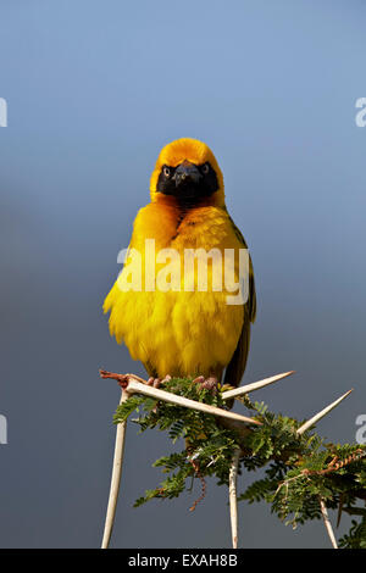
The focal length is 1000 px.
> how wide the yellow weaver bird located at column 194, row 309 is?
Around 5.8 cm, I'd say.
